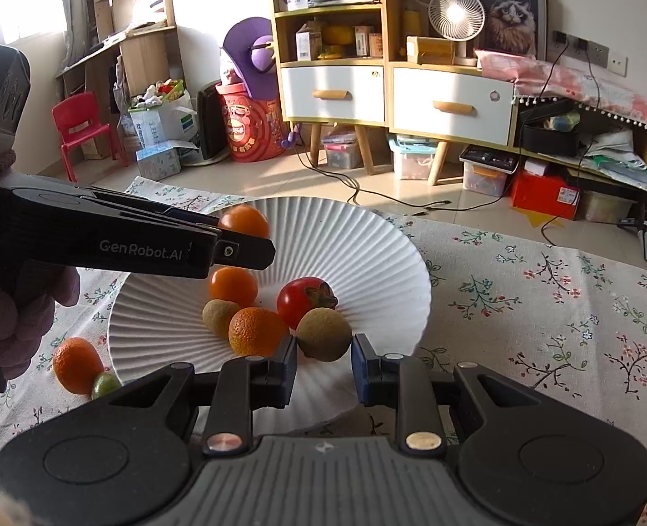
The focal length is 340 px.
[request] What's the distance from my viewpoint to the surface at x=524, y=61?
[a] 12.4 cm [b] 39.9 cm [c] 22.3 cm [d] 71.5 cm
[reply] [d]
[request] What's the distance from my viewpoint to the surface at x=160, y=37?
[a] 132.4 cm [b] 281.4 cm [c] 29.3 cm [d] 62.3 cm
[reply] [a]
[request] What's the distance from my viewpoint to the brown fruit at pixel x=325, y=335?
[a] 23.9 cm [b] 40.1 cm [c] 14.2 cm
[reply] [c]
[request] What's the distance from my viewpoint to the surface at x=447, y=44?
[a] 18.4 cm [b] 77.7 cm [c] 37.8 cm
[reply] [b]
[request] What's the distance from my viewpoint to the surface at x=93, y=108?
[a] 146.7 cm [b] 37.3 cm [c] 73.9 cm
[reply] [a]
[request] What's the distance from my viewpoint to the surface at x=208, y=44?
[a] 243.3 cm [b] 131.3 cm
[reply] [b]
